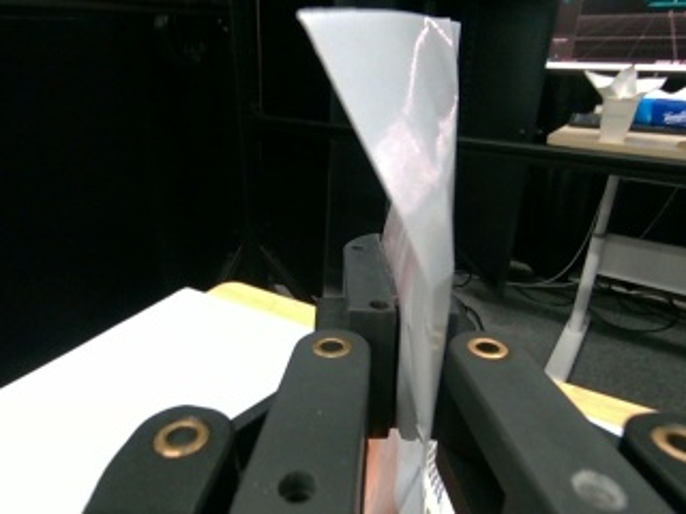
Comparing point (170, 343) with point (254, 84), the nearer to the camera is point (170, 343).
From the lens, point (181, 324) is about 552 mm away.
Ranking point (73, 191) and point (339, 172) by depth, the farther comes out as point (339, 172).
